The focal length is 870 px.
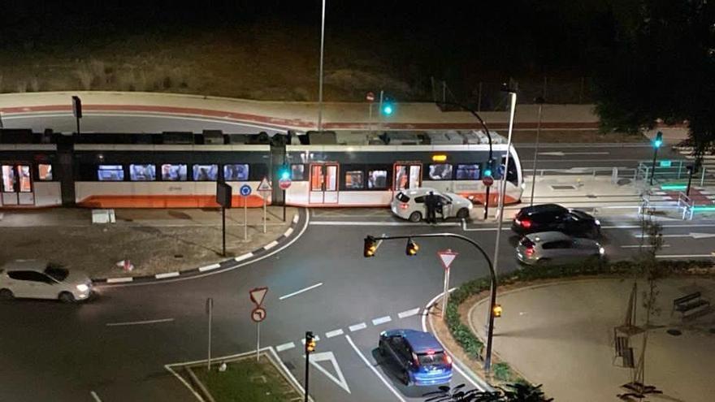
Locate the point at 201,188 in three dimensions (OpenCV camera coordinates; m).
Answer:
(-6.66, -0.55, 37.19)

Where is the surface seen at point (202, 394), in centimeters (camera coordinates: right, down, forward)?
(-417, 521, 2353)

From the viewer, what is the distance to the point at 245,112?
52.8m

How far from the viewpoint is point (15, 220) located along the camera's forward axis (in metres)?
35.3

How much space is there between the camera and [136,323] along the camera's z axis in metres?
27.5

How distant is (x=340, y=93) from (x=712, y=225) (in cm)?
2673

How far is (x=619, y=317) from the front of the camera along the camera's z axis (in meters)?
29.8

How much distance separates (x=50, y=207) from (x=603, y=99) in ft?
81.6

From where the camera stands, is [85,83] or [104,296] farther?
[85,83]

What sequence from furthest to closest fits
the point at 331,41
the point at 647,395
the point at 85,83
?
the point at 331,41 → the point at 85,83 → the point at 647,395

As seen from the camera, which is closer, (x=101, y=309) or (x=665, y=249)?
(x=101, y=309)

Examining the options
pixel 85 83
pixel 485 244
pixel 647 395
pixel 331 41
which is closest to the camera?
pixel 647 395

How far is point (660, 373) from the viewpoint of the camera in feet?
85.9

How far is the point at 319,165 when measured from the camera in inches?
1480

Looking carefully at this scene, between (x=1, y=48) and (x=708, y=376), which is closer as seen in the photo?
(x=708, y=376)

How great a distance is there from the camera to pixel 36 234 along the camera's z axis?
3403 centimetres

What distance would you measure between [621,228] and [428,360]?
17.2 m

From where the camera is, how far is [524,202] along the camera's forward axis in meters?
40.8

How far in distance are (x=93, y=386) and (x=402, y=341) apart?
28.5 ft

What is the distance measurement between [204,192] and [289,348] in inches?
499

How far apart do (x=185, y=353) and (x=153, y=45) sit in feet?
143

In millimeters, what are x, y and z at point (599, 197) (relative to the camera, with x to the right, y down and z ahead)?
(11703, -157, 42312)

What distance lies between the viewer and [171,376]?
24.5m
